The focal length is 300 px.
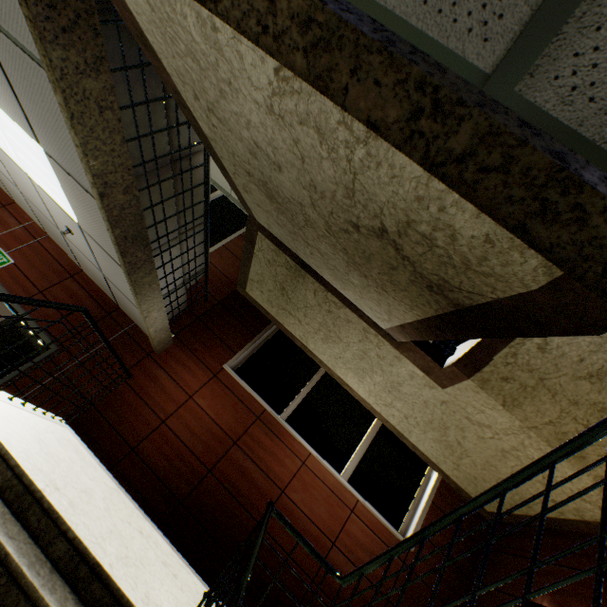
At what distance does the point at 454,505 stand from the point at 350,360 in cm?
304

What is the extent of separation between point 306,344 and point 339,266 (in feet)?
9.68

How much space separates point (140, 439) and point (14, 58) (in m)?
4.31

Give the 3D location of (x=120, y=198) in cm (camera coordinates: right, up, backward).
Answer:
(-145, 83, -242)

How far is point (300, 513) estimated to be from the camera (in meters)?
4.45

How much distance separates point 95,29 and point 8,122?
2.26 m

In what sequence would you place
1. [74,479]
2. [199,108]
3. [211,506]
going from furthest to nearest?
[211,506] → [74,479] → [199,108]

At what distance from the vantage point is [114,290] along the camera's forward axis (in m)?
4.62

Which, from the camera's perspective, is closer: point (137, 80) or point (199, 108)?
point (199, 108)

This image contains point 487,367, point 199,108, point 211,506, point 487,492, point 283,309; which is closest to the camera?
point 487,492

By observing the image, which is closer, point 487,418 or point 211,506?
point 487,418

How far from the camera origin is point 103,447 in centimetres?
421

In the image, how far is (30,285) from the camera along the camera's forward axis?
5.02 metres

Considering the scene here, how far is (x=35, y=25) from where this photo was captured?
4.66 ft

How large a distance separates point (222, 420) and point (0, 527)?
3.09m

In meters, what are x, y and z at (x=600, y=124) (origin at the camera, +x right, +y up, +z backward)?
(0.55, 0.33, -0.56)

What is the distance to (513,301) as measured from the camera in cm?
116

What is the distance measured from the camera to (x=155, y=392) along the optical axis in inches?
186

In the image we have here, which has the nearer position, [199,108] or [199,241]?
[199,108]

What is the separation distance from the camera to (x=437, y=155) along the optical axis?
68 centimetres

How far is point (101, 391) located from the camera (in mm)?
4539

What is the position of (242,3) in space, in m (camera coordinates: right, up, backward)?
(-0.15, 0.74, -0.75)

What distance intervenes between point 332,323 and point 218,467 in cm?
270
